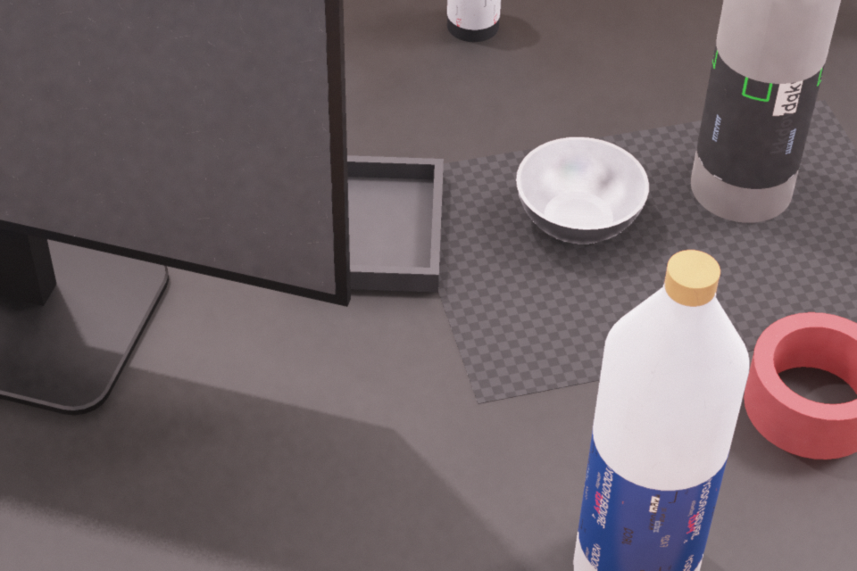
Question: How far back from the lens is the bowl at <581, 189>?
[1] 1.44 meters
[2] 0.76 meters
Answer: 1

Question: How much distance separates the camera from the spot at pixel <360, 254>?
[1] 0.41 meters
[2] 0.76 meters
[3] 1.39 meters
[4] 2.55 meters
Answer: 3

Question: The tray at <395, 222> is how far from the camera?
[1] 0.74 meters
[2] 1.42 meters
Answer: 2

Question: Give me the difference in range between the spot at pixel <31, 140> and the bottle at <662, 426>, the first being farther.
[1] 0.09 meters
[2] 0.18 meters
Answer: 2

Question: distance from camera to the spot at pixel <439, 461>?
[1] 1.25 meters
[2] 0.26 meters
[3] 0.57 meters
Answer: 1

Question: Give me the depth of the spot at pixel <802, 351>.
[1] 2.18 meters
[2] 1.31 meters
Answer: 2

